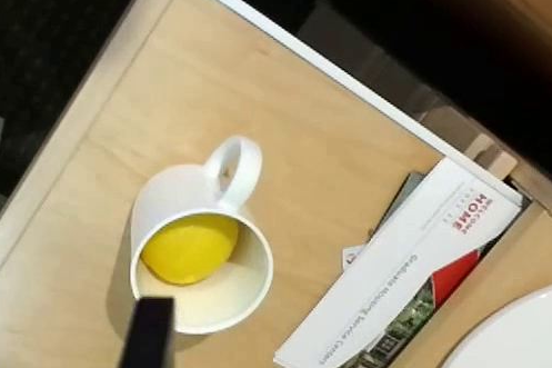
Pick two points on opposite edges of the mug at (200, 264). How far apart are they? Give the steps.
True span ~ 12.0 cm
Edges: (190, 165), (208, 332)
Span in the image = sqrt((208 - 190)**2 + (332 - 165)**2) = 168 px
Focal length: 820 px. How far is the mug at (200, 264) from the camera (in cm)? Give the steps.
Distance from the camera = focal length * true span / span in the image = 820 * 12.0 / 168 = 58.6 cm
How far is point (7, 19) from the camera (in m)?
1.24
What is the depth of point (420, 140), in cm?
62.4
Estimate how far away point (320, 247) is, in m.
0.65
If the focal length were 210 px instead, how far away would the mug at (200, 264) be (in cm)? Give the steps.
Distance from the camera = focal length * true span / span in the image = 210 * 12.0 / 168 = 15.0 cm
